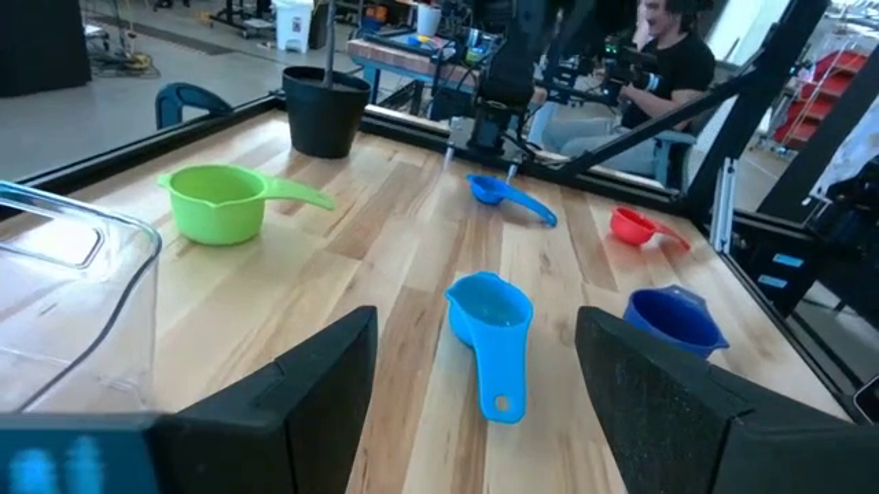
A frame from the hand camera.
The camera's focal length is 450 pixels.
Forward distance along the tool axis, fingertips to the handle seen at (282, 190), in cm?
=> 30.2 centimeters
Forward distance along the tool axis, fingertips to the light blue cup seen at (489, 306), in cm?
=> 23.6 centimeters
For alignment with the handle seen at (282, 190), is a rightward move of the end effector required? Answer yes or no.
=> no
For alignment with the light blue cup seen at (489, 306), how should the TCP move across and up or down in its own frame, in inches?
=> 1.1 inches to the right, then 4.5 inches down
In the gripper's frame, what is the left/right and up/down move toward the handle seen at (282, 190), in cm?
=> 15.7 centimeters to the left, then 3.1 centimeters down
